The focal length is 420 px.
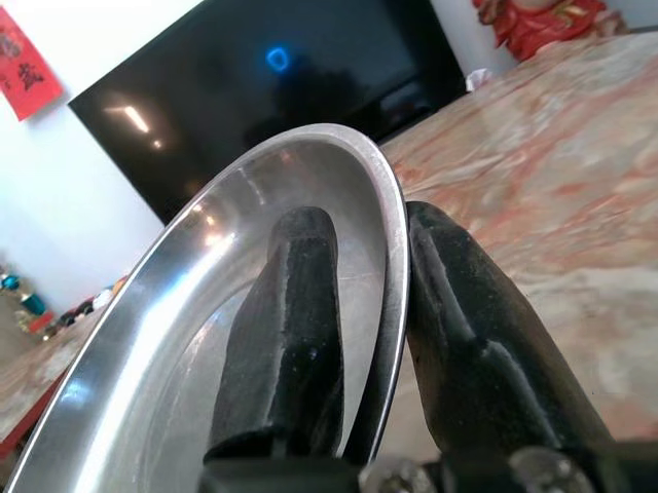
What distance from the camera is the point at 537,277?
0.29m

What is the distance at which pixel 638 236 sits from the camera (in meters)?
0.27

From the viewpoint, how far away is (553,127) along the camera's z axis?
493 mm

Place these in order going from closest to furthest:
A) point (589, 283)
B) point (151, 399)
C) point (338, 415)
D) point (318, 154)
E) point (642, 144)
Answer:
point (338, 415) < point (318, 154) < point (151, 399) < point (589, 283) < point (642, 144)

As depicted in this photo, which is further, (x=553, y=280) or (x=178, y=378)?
(x=553, y=280)

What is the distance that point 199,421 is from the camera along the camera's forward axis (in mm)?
164

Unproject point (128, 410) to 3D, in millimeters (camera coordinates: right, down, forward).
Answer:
(-95, 79, 194)

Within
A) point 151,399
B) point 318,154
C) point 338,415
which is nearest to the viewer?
point 338,415

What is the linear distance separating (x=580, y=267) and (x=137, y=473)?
0.28 m

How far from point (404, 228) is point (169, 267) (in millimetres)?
166

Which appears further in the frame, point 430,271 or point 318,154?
point 318,154

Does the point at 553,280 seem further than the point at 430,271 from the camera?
Yes

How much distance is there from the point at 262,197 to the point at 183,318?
0.07m

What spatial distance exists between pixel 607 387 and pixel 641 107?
0.35 meters

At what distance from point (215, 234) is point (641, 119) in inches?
16.42

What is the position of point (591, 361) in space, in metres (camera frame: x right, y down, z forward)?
(0.135, 0.061, 0.213)

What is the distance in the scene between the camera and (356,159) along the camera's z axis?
12.1cm

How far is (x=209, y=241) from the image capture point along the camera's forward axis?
0.695ft

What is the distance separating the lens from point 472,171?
523mm

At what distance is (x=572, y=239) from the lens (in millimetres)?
304

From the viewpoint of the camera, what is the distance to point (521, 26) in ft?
3.56

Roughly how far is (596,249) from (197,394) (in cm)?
26.6

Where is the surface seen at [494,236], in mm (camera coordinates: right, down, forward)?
(147, -4, 371)
